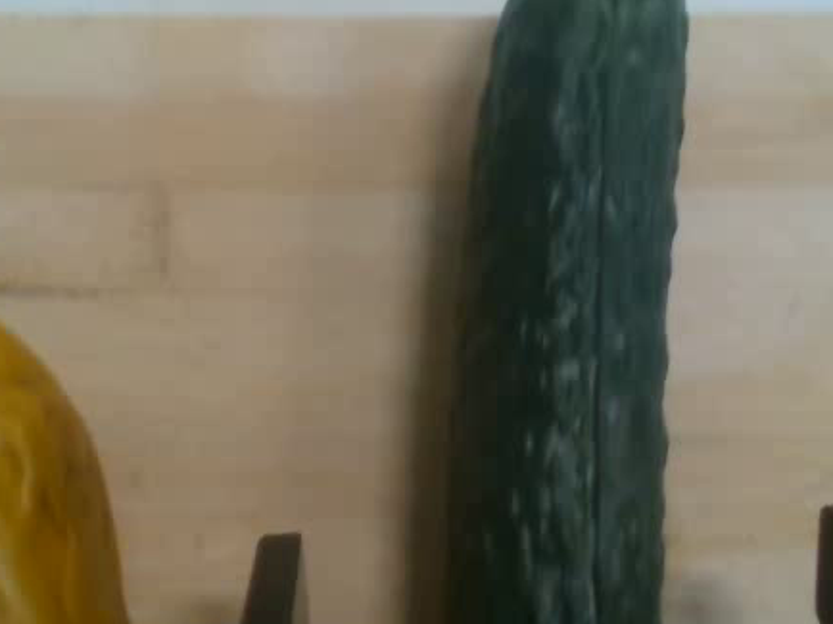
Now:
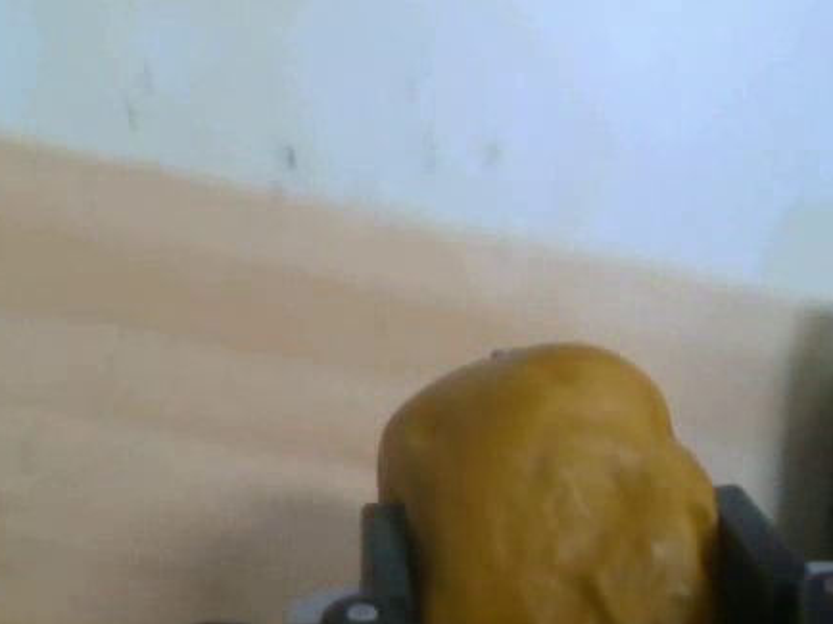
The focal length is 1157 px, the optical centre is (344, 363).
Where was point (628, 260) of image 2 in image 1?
[239, 1]
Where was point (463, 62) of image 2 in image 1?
out of view
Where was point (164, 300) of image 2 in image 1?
out of view
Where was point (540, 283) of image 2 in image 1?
[121, 46]
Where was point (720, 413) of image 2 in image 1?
[351, 157]
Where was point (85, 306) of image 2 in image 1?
out of view
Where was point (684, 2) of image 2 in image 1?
out of view
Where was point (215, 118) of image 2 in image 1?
out of view
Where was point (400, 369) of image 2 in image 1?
out of view
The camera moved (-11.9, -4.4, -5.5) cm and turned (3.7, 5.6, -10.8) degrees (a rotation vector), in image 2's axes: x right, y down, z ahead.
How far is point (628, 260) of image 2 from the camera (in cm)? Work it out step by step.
In image 1: (239, 1)
Lens distortion: small
Corrected for the turn = (239, 1) rotated by (-3.7, -5.6, 10.8) degrees = (190, 54)
Disparity in x = 190 − 628 = -438 px
Pixels from centre = 190 − 344 = -154 px
Depth = (focal length × move right − pixels from centre × move ahead) / disparity = (1157 × (-11.9) − (-154) × (-5.5)) / (-438) = (-13768.3 − 847) / (-438) = -14615.3 / (-438) = 33.4 cm
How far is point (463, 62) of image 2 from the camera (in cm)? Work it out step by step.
In image 1: out of view, so can't triangulate
Depth ≈ 35.5 cm
